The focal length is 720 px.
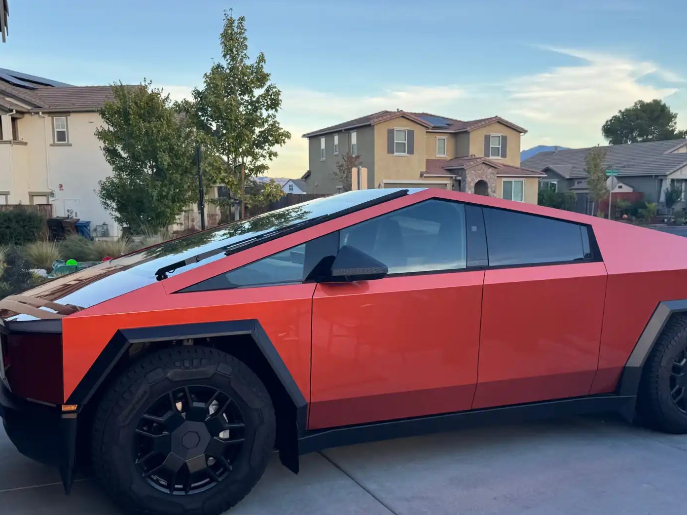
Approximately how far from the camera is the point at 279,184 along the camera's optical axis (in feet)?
76.4

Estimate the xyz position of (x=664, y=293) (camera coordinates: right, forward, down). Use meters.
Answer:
(2.11, 4.61, 0.24)

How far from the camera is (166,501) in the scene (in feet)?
11.6

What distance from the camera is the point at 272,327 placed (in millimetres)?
3662

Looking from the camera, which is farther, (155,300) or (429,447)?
(429,447)

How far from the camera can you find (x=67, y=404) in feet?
11.0

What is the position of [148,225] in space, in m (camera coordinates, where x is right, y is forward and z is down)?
(-5.18, 19.70, -0.84)

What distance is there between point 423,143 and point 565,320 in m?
37.7

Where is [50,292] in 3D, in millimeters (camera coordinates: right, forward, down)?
(-1617, 4111, 197)

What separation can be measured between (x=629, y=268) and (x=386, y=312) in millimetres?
1750

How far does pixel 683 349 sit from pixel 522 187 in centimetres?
3861

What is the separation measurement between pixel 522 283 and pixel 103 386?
235 cm

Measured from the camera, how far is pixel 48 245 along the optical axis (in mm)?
15397

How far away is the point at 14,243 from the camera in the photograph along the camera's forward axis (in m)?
22.8

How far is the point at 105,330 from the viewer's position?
3.41m

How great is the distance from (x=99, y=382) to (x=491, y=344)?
2.12 metres

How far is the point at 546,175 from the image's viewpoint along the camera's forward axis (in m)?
54.3

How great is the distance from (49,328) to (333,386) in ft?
4.59

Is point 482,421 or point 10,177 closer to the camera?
point 482,421

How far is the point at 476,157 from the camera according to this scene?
134 feet

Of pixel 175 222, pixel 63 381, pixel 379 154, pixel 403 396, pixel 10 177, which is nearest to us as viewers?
pixel 63 381

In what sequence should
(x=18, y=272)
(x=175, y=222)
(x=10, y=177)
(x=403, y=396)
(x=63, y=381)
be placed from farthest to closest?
1. (x=10, y=177)
2. (x=175, y=222)
3. (x=18, y=272)
4. (x=403, y=396)
5. (x=63, y=381)

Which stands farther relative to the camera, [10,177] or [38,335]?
[10,177]
